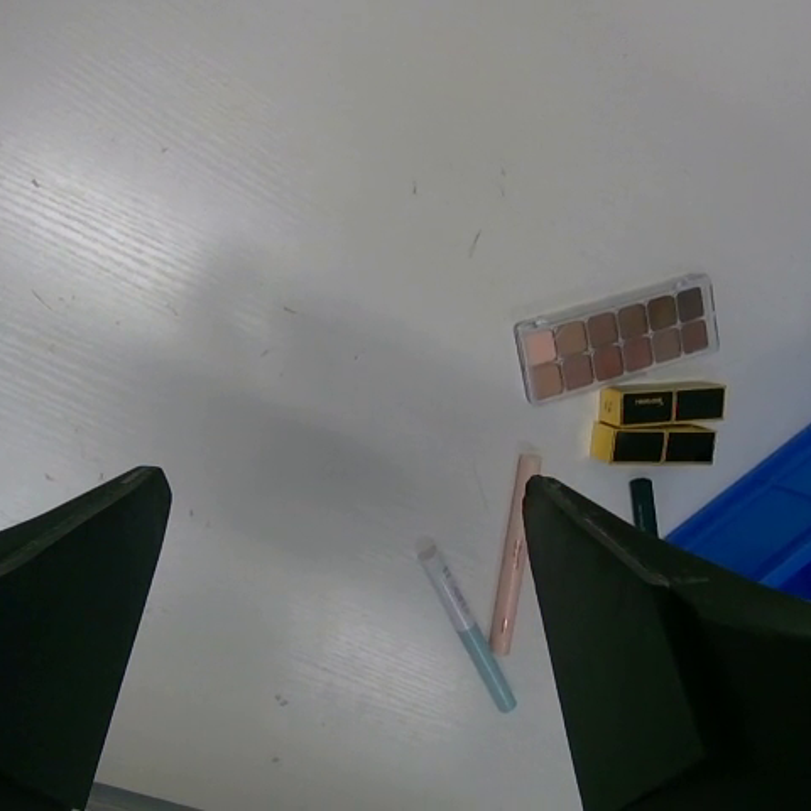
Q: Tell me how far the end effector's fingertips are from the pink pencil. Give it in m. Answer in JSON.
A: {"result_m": 0.297}
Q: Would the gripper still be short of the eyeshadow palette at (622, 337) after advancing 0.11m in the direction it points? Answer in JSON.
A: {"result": true}
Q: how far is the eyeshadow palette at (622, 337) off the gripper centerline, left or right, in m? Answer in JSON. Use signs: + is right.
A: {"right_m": 0.160}
